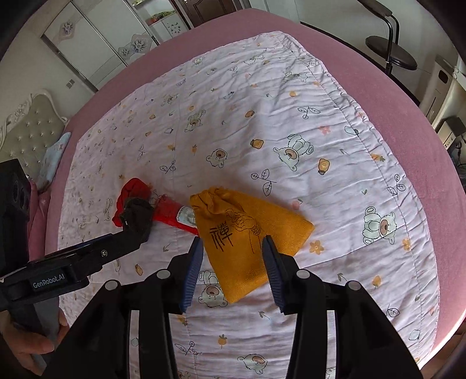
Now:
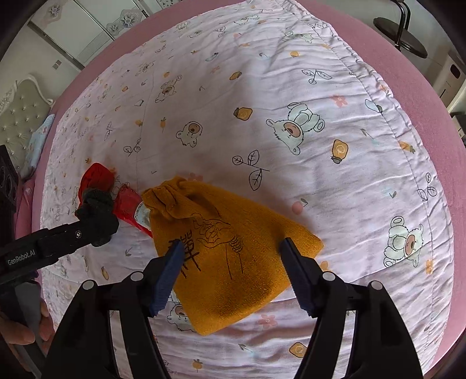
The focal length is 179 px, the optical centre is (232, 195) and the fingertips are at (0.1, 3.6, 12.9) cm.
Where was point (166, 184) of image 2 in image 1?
[206, 191]
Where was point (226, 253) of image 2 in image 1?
[249, 236]
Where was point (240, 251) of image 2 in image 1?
[259, 234]
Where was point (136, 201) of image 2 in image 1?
[177, 207]
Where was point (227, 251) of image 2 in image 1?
[250, 234]
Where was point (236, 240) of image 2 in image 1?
[256, 227]
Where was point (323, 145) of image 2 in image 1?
[313, 163]
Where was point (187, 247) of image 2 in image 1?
[223, 231]
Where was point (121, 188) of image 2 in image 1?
[160, 199]
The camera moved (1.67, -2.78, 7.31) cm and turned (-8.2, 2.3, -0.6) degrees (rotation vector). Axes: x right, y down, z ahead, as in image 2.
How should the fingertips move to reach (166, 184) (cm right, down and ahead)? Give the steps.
Same point in image 1: (206, 191)
Lens distortion: too large to triangulate
Depth by eye ≈ 14.9 cm
Right of the camera ≈ -5.7 cm
Down from the camera ≈ -1.0 cm
From the fingertips = (right, down, depth) - fingertips = (-5.7, -1.0, 14.9) - (0.1, 3.6, 12.9) = (-5.8, -4.6, 2.0) cm
Would closing now pinch that exact spot? no
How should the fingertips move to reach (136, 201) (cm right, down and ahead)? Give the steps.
Same point in image 1: (177, 207)
Lens distortion: too large to triangulate
Depth by eye ≈ 18.1 cm
Right of the camera ≈ -10.8 cm
Down from the camera ≈ 0.6 cm
From the fingertips = (right, down, depth) - fingertips = (-10.8, 0.6, 18.1) - (0.1, 3.6, 12.9) = (-10.9, -3.0, 5.2) cm
Would closing now pinch that exact spot? no
